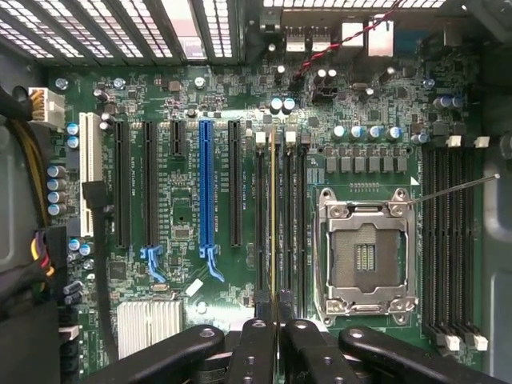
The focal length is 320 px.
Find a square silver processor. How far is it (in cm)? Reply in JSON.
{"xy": [369, 252], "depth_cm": 23.2}
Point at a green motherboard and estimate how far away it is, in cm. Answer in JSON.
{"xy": [298, 174], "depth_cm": 23.0}
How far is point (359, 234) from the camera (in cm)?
23.0
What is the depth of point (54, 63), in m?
0.223
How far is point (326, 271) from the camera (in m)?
0.231
